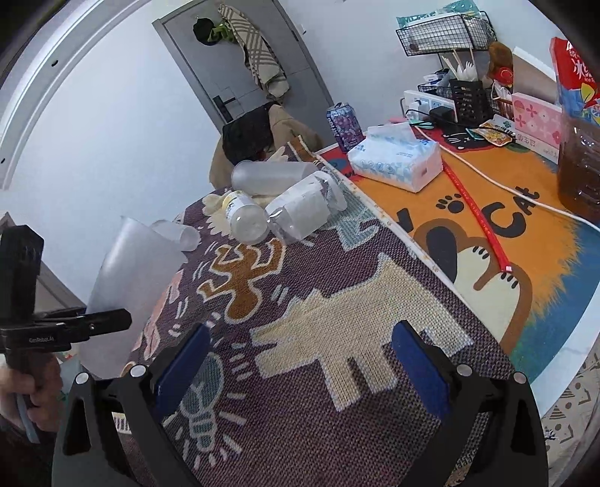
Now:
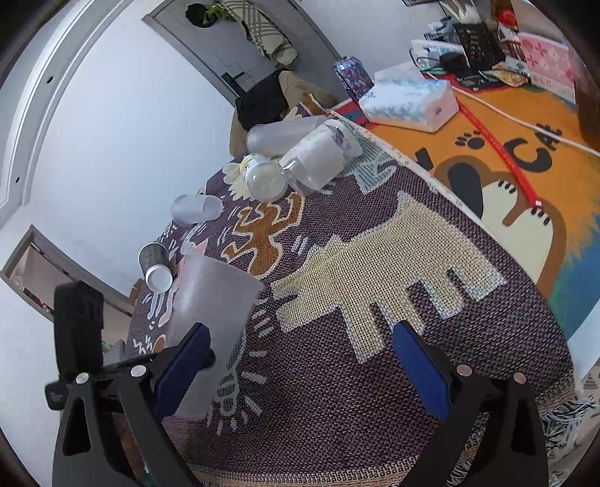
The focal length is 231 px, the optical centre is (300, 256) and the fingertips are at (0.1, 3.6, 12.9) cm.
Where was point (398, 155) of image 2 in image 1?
[380, 214]
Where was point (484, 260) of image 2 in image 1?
[454, 323]
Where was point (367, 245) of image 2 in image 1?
[347, 303]
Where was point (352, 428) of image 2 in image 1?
[332, 466]
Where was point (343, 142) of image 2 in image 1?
[328, 194]
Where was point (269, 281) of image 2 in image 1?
[247, 327]
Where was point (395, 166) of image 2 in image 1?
[378, 226]
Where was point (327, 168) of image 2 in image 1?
[312, 221]
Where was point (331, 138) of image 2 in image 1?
[319, 192]
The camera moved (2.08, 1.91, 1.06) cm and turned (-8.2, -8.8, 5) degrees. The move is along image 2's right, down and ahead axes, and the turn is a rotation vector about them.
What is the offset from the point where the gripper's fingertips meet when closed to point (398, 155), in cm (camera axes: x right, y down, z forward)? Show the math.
Match in image 1: (380, 214)
Lens distortion: too large to triangulate
Depth ≈ 24.7 cm
Right of the camera ≈ 12.1 cm
Down from the camera ≈ -12.5 cm
From the fingertips = (right, down, depth) - fingertips = (12.1, -12.5, 24.7) - (0.1, 3.6, 12.9) = (12.0, -16.1, 11.8) cm
Between the fingers? no
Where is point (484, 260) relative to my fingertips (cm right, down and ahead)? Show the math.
Match in image 1: (454, 323)
Lens distortion: too large to triangulate
Depth ≈ 12.6 cm
Right of the camera ≈ 13.2 cm
Down from the camera ≈ 0.3 cm
From the fingertips = (right, down, depth) - fingertips = (13.2, 0.3, 12.6) - (0.1, 3.6, 12.9) = (13.1, -3.3, -0.3) cm
Between the fingers? no
